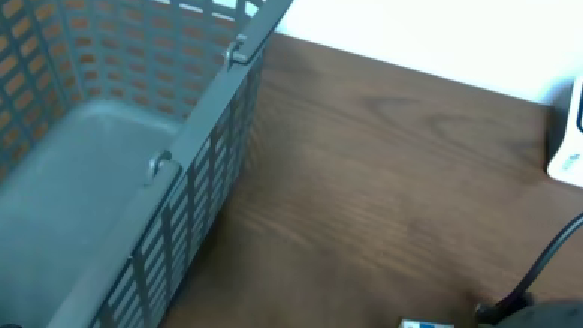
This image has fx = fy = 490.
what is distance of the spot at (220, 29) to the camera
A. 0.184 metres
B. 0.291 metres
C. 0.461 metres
C
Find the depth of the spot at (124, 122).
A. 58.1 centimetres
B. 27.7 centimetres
A
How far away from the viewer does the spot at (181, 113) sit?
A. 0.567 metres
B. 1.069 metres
A
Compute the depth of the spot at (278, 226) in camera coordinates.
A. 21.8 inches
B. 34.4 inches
A
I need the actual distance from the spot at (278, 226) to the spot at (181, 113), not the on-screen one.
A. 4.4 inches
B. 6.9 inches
B
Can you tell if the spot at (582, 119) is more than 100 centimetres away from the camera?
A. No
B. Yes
A
